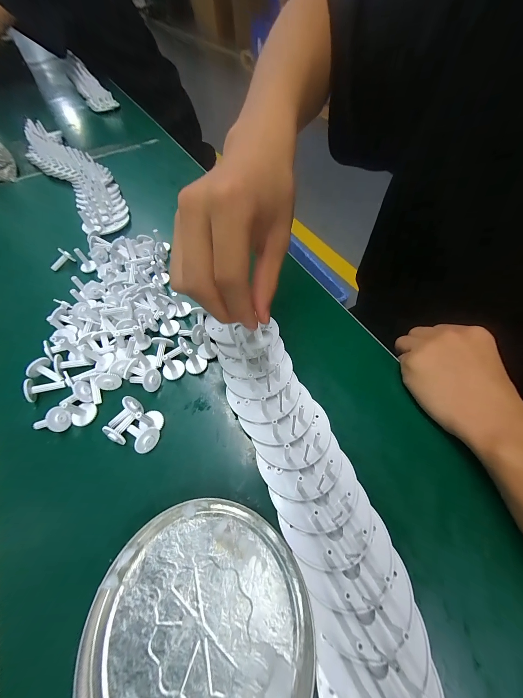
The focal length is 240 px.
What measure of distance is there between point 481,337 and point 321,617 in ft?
0.736

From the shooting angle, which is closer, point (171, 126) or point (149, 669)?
point (149, 669)

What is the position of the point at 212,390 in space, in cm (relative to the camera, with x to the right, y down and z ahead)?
(-4.5, 3.8, 22.3)

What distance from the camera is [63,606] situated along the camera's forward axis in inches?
6.87

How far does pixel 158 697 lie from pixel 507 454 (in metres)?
0.245

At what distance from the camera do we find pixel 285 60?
0.212 m

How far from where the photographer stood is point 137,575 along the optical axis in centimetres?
15.7

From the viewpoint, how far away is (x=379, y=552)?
0.510ft

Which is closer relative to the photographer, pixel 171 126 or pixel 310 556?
pixel 310 556

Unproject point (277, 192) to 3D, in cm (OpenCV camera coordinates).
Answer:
(0.9, -9.0, 14.0)

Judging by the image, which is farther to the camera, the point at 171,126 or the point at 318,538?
the point at 171,126

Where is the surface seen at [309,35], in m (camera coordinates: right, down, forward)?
(0.041, -0.268, 0.210)

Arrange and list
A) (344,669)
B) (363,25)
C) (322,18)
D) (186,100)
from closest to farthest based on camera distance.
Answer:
(344,669) → (363,25) → (322,18) → (186,100)

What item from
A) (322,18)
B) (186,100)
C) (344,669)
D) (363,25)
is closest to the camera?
(344,669)

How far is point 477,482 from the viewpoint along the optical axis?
0.175 m

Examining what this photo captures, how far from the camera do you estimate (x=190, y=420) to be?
0.209 m

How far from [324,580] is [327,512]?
0.112ft

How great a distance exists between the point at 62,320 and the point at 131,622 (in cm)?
25.8

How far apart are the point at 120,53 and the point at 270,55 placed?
995 millimetres

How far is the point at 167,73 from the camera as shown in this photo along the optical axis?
88.4 centimetres

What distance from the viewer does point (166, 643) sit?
0.142 metres

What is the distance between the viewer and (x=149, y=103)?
2.942ft

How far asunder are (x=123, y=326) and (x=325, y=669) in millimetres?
281
